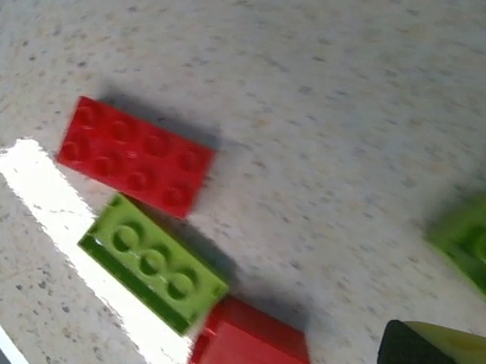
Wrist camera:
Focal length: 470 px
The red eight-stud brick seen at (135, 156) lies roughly 114 millimeters from the fingertips.
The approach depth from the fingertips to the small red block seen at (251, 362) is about 60 millimeters.
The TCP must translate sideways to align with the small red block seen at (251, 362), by 28 millimeters to the right.
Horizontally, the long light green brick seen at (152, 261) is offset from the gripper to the left.
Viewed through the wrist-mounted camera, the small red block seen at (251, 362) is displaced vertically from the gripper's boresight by 73 millimeters down.
